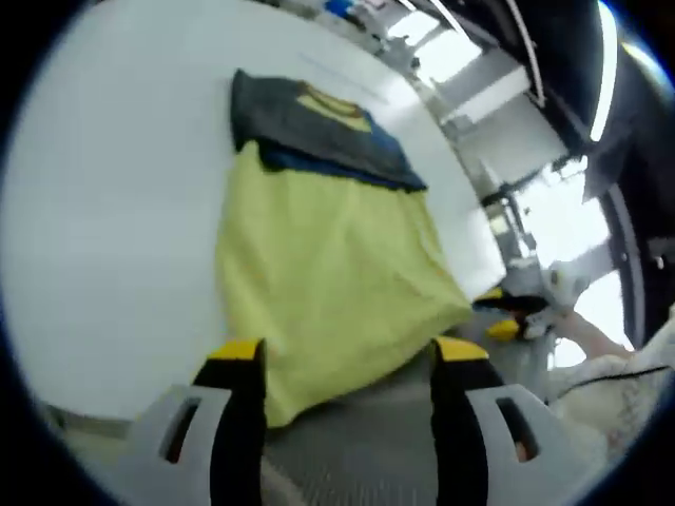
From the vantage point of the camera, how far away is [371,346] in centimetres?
19.9

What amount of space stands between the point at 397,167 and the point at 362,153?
8.1 cm

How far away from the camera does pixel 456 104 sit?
3.263m

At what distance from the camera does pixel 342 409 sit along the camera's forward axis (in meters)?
0.157

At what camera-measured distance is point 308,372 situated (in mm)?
152

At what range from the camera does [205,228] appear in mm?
145

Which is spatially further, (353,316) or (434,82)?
(434,82)

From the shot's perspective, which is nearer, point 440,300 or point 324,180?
point 324,180

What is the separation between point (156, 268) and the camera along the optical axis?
11.1 cm

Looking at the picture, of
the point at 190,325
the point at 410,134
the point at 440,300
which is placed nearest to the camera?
the point at 190,325

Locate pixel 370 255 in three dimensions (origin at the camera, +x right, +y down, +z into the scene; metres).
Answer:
(0.026, 0.008, 0.238)

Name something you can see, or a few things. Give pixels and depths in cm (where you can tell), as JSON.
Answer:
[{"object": "white table", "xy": [116, 211]}, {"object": "yellow garment", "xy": [327, 274], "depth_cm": 19.4}]

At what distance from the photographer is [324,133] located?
0.896 ft

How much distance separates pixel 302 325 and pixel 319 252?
0.065 metres

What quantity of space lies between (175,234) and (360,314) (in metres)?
0.171

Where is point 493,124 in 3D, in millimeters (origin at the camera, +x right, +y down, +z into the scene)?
(3067, -2569, 3431)

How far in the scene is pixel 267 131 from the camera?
0.646 ft

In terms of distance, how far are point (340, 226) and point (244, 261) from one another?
106mm
